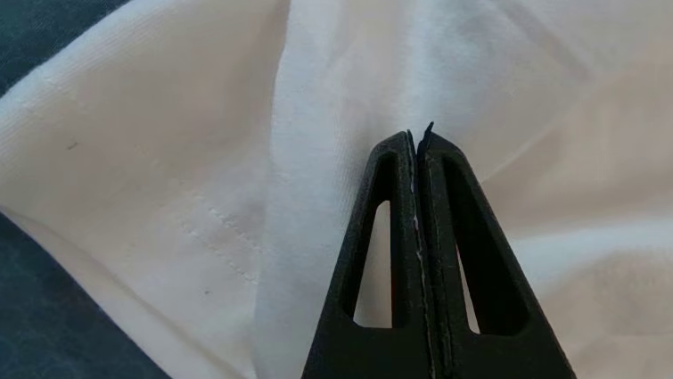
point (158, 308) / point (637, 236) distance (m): 0.12
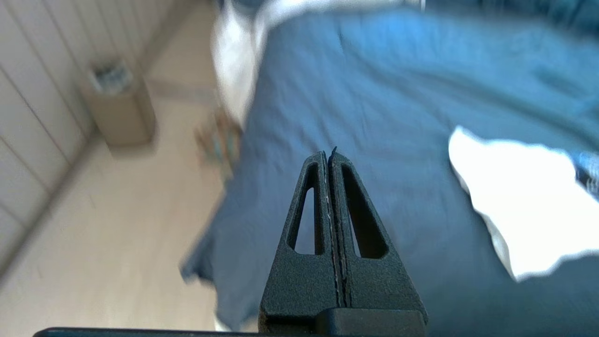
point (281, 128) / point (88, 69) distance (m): 0.90
